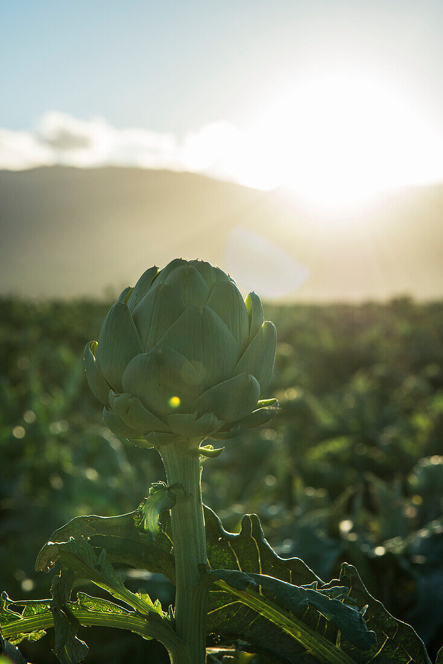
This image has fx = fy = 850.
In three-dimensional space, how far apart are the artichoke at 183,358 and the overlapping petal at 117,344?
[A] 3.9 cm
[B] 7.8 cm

A

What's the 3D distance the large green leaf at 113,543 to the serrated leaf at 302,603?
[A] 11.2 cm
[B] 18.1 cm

A

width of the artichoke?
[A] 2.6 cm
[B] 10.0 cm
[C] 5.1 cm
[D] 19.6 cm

B

